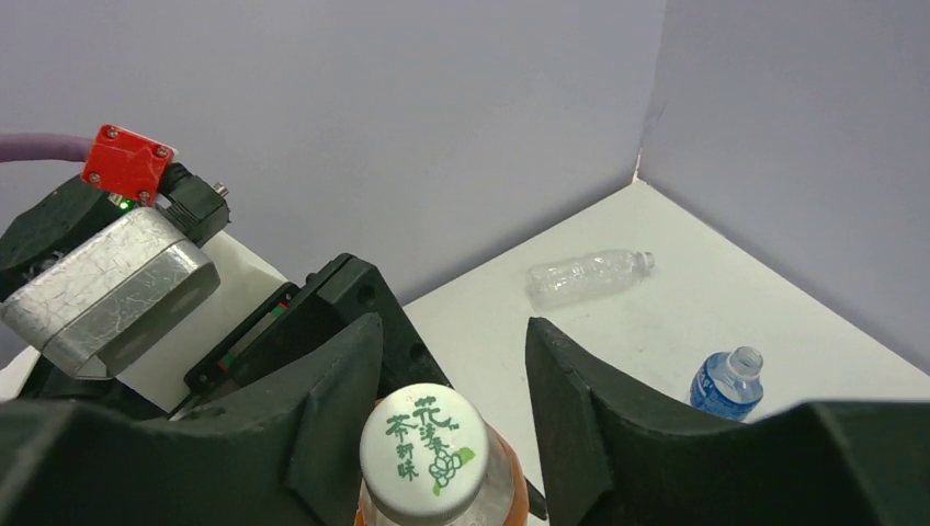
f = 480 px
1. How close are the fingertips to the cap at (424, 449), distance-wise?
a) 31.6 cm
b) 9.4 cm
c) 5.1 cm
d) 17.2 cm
c
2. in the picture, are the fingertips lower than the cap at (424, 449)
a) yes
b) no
b
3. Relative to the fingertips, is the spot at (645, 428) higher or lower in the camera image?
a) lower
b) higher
a
